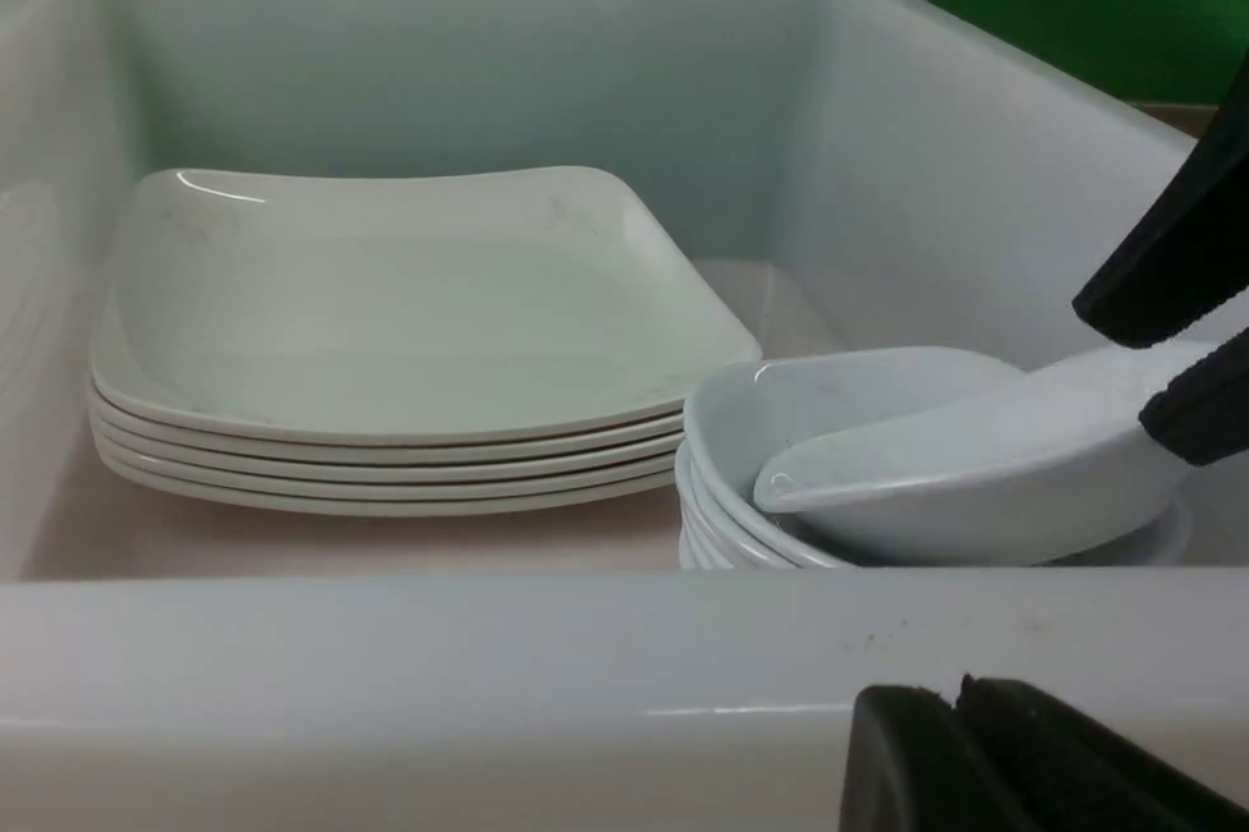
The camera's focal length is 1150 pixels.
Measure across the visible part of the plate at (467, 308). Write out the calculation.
Real size ~ 22.3 cm
Opposite edges: (102, 309), (723, 305)
Size in pixels = sqrt((723 - 102)**2 + (309 - 305)**2) = 621 px
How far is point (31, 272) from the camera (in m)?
0.37
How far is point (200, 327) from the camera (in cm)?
43.5
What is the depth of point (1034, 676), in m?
0.13
